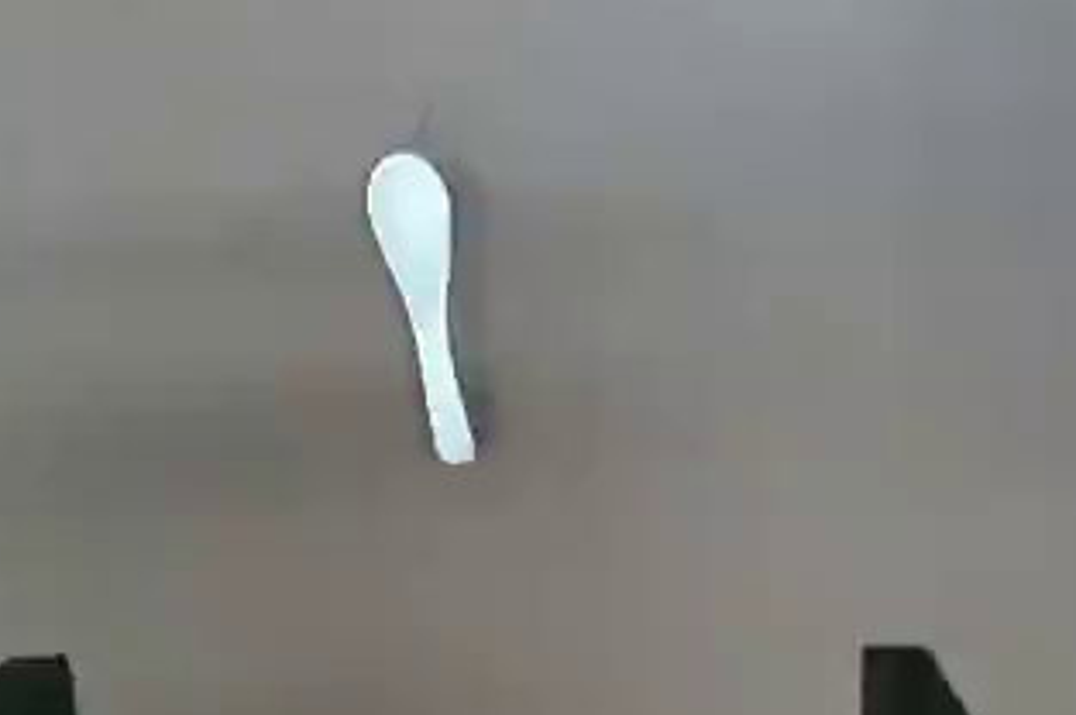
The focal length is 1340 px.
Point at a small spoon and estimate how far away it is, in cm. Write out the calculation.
Pixel: (407, 201)
Endpoints: (404, 151), (431, 439)
Span in pixels = sqrt((431 - 404)^2 + (439 - 151)^2) = 289 px
True span ≈ 13.8 cm
Distance from the camera = focal length * true span / span in pixels = 1340 * 13.8 / 289 = 64.0 cm
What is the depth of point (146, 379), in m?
0.628
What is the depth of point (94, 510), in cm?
63.6
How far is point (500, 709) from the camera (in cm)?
64.0
